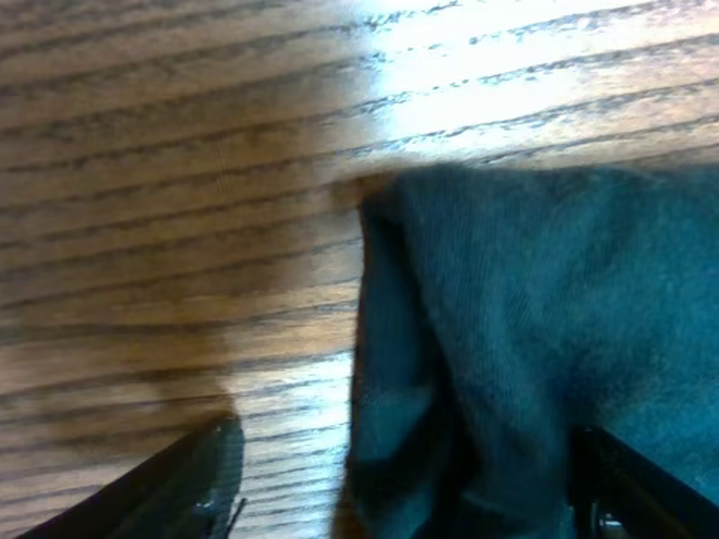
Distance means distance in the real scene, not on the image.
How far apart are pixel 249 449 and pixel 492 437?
1.92 inches

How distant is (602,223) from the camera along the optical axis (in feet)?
0.279

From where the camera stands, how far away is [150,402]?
9.5cm

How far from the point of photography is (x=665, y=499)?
0.195 feet

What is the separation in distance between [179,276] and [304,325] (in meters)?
0.024

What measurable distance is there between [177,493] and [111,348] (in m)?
0.032

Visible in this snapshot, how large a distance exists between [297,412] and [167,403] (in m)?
0.024

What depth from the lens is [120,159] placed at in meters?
0.081

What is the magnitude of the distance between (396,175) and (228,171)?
1.12 inches

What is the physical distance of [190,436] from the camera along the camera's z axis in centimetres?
8.3

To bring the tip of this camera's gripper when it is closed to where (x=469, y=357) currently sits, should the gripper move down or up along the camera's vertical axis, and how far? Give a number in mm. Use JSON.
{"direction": "up", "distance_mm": 18}

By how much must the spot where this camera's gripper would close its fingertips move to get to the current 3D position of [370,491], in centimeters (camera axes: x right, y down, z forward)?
(-0.6, 1.3, 0.8)

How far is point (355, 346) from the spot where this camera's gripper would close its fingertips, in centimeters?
2.1

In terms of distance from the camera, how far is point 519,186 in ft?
0.279

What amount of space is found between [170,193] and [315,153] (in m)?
0.025

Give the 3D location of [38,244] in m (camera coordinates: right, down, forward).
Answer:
(-0.052, -0.004, 0.084)

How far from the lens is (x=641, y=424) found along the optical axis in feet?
0.310

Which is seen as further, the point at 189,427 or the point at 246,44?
the point at 189,427

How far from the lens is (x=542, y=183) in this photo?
0.086 meters

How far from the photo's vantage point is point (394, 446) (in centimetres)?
9.9

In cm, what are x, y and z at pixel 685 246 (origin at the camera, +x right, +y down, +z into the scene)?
(6.2, -0.4, 8.6)

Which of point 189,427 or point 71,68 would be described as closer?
point 71,68

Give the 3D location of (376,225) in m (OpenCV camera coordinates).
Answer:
(0.003, -0.008, 0.089)

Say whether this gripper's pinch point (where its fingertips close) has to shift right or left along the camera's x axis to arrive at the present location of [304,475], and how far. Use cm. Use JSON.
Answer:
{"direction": "left", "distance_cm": 2.0}
